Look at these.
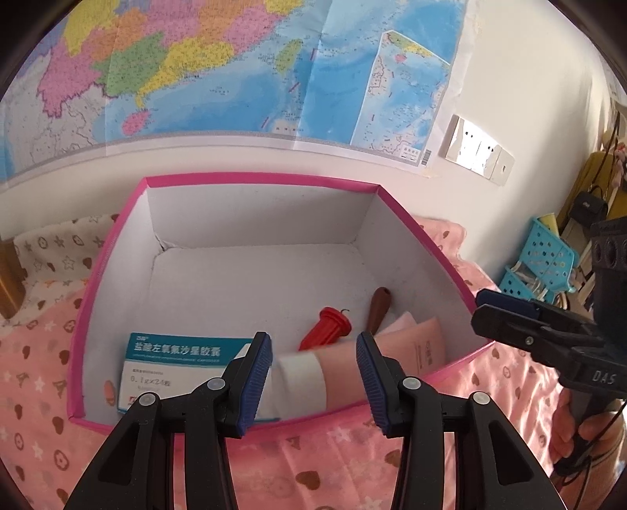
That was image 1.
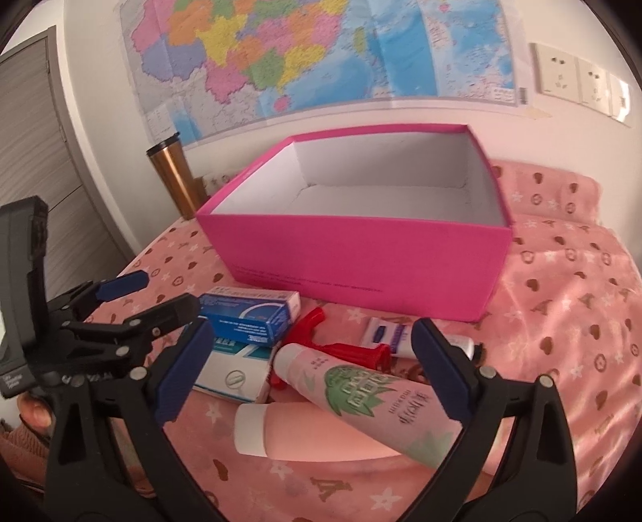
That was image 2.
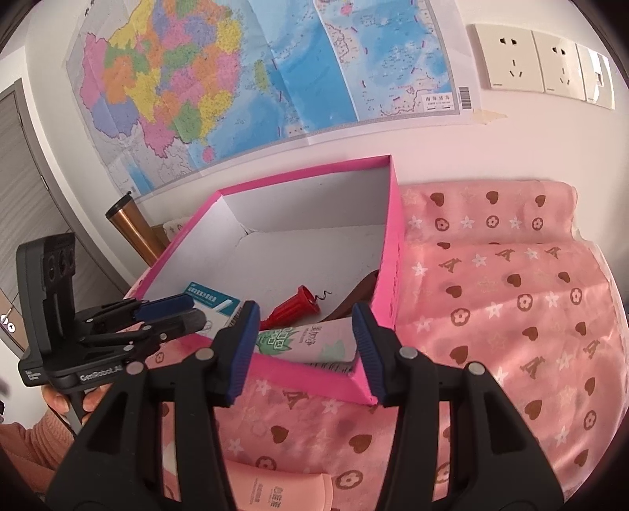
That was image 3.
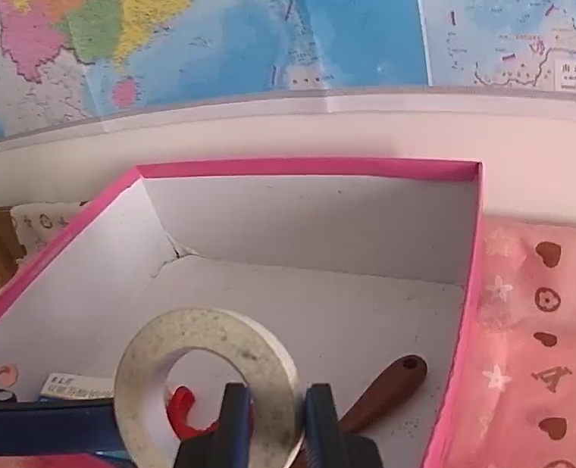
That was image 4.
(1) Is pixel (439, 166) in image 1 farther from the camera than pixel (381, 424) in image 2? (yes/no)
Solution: Yes.
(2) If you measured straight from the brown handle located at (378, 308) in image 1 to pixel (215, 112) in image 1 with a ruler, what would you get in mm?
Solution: 299
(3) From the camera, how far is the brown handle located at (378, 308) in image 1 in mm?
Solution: 275
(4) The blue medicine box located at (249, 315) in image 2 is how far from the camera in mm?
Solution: 202
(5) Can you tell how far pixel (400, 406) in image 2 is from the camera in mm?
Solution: 104
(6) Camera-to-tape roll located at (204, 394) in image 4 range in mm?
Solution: 310
